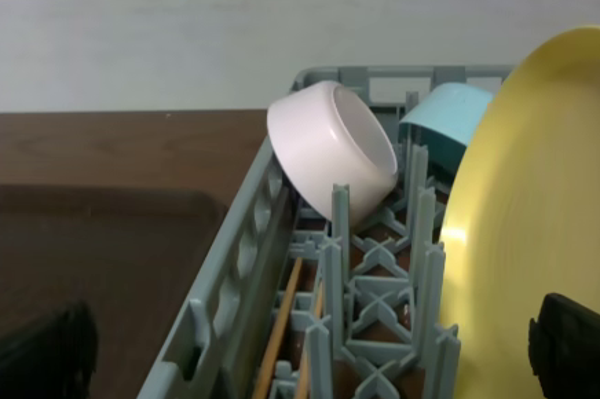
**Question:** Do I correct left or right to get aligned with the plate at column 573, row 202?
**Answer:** right

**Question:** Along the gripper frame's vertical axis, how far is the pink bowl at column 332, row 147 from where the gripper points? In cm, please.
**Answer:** down: 4.0 cm

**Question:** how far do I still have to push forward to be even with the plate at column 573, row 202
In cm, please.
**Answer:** roughly 11.6 cm

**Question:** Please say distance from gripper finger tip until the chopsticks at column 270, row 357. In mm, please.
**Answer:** roughly 183 mm

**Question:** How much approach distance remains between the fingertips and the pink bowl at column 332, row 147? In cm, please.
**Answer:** roughly 21.4 cm

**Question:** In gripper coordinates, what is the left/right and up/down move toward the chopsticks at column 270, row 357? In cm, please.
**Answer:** left: 2.2 cm; down: 13.6 cm

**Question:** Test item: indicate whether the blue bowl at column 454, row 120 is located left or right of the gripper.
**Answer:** right

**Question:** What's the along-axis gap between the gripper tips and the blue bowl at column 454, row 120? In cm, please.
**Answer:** roughly 23.0 cm

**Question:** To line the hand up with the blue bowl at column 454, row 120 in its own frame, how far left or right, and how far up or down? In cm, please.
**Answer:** right: 10.2 cm; down: 2.6 cm

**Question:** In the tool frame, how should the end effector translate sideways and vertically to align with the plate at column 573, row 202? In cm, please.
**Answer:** right: 12.6 cm; down: 3.0 cm

